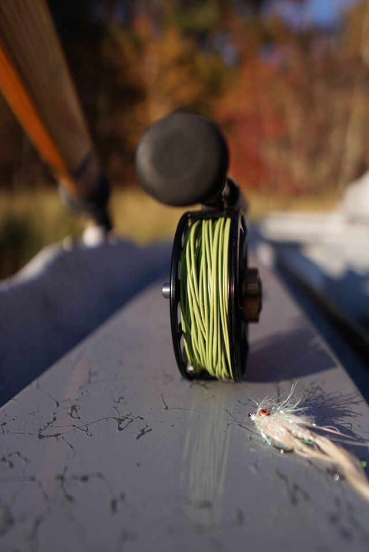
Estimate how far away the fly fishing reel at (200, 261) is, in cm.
27.3
